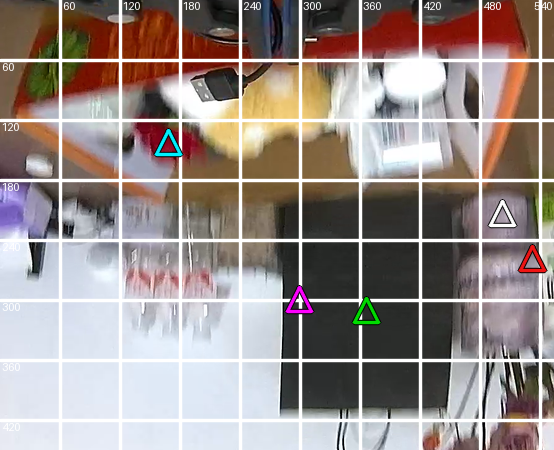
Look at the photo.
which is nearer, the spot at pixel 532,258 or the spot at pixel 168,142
the spot at pixel 168,142
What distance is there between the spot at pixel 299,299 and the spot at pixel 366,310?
Best guess: 4.0 inches.
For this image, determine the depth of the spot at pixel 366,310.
Estimated at 26.5 inches.
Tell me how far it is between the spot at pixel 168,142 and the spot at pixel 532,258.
Looks like 22.3 inches.
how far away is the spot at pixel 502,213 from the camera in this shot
Maybe 25.8 inches.
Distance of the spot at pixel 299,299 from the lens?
It's about 27.2 inches away.
